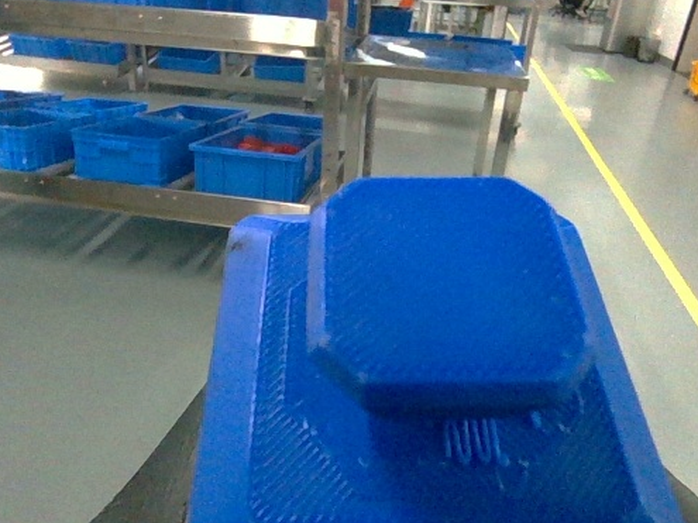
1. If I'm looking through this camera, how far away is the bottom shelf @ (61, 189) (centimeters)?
186.1cm.
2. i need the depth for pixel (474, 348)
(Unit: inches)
2.3in.
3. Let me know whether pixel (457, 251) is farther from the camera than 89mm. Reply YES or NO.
NO.
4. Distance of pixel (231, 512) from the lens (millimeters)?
61mm.
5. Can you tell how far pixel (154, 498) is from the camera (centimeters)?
7.0cm.
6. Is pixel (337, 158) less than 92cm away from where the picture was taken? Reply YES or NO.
NO.
